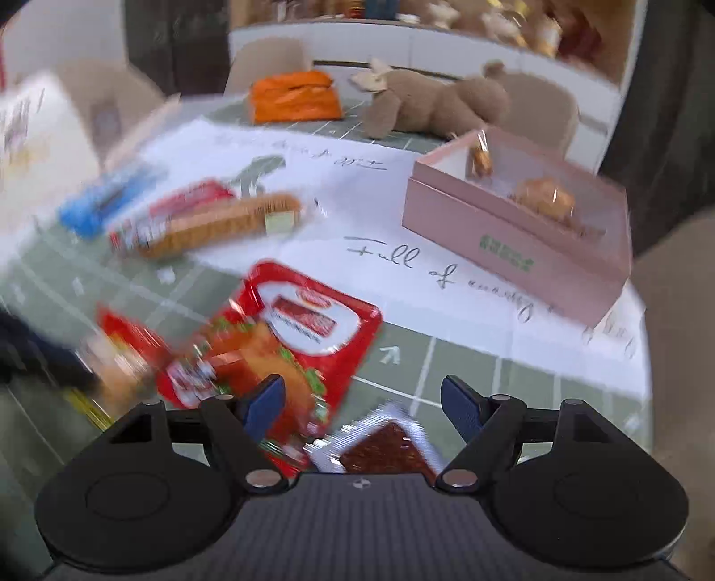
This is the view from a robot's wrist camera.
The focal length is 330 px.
[request] Where along the depth axis is the spot at pixel [448, 46], counting from the camera? In centimeters, please. No need to be exact. Number only.
[reply] 92
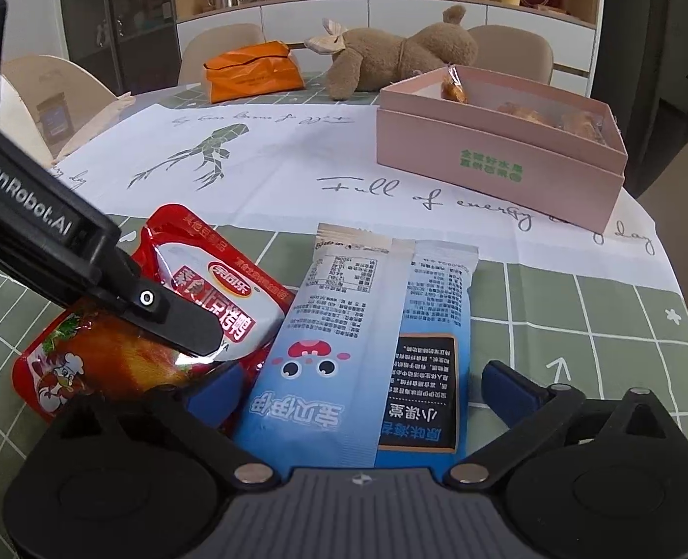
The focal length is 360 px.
[request] Where along the depth axis is the spot at pixel [118, 324], counting from the camera? In centimeters, please. No need to be exact. Number only.
[reply] 12
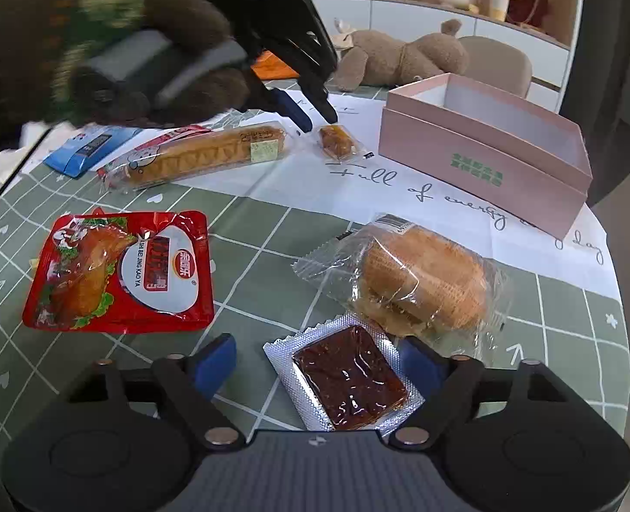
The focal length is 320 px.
[request] Where along the depth axis is the spot at pixel [123, 165], counting from the camera? In centimeters, please. No need to be exact. Number only.
[reply] 24
